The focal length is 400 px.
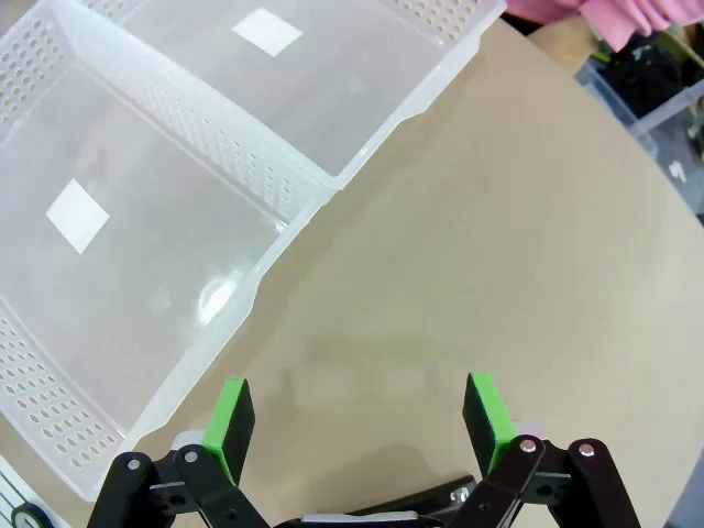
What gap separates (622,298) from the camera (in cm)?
30.2

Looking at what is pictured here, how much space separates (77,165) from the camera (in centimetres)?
24.4

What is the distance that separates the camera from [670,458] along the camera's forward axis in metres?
0.29

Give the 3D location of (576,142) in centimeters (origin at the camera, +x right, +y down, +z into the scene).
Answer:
(20.8, -12.0, 31.7)

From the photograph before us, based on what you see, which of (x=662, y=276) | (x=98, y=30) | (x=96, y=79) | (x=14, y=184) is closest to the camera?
(x=98, y=30)

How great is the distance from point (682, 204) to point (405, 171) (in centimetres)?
33.8

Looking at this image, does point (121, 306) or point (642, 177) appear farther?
point (642, 177)

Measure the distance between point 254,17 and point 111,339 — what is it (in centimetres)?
27.7

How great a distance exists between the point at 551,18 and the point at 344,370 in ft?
1.56

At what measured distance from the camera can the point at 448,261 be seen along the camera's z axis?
10.99 inches

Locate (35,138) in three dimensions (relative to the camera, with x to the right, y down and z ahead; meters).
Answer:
(-0.259, -0.110, 0.240)

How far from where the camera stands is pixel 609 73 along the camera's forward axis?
1.34 meters

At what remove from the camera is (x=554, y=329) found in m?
0.29

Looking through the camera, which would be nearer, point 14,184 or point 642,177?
point 14,184

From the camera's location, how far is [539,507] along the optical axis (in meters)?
0.27

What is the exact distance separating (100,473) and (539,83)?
1.497 ft

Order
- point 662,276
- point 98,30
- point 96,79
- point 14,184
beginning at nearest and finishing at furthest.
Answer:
point 98,30, point 14,184, point 96,79, point 662,276

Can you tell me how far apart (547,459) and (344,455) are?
185mm

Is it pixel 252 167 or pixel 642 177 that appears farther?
pixel 642 177

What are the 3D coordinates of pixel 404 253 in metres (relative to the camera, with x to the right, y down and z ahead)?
(0.036, -0.013, 0.275)

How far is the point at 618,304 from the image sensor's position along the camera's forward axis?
300 mm

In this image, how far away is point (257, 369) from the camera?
24.9cm

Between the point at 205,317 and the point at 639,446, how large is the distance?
1.305 feet
